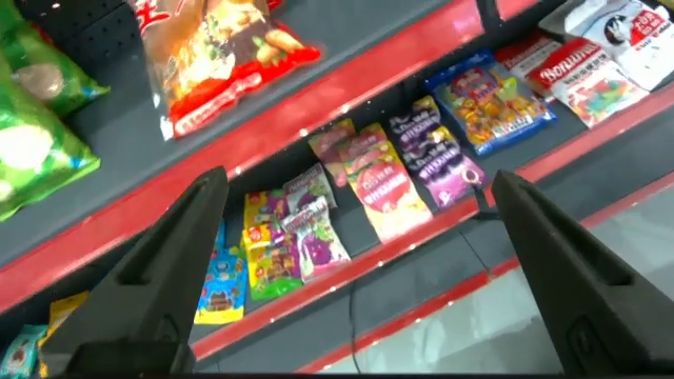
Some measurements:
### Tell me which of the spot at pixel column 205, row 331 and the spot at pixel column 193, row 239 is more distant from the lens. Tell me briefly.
That would be the spot at pixel column 205, row 331.

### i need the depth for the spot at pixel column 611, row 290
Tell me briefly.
Close to 3.1 inches.

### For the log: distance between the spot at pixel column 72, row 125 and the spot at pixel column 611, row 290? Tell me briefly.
Roughly 23.7 inches in a straight line.

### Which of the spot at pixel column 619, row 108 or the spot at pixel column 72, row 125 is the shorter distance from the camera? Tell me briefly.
Going with the spot at pixel column 72, row 125.

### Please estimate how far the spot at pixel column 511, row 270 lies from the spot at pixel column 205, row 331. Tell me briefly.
Roughly 33.1 inches in a straight line.

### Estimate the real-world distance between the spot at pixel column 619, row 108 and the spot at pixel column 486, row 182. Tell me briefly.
Around 11.0 inches.

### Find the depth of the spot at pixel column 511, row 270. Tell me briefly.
Roughly 40.3 inches.

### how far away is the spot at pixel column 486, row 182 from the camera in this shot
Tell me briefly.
Maybe 26.3 inches.

